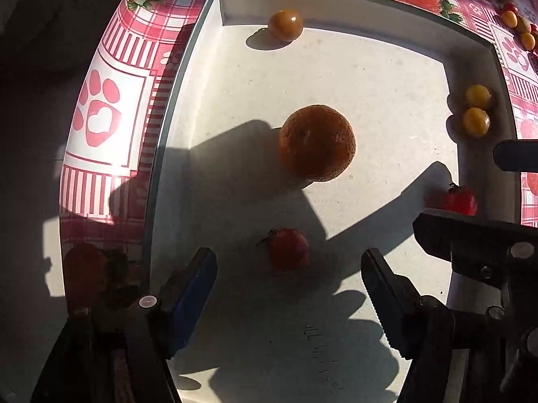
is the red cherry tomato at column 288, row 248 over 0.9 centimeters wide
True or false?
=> True.
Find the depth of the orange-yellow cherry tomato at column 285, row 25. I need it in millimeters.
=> Depth: 135 millimeters.
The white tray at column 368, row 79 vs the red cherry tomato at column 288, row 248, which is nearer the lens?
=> The nearer one is the red cherry tomato.
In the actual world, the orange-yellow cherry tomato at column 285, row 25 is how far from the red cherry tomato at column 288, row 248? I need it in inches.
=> The distance is about 5.2 inches.
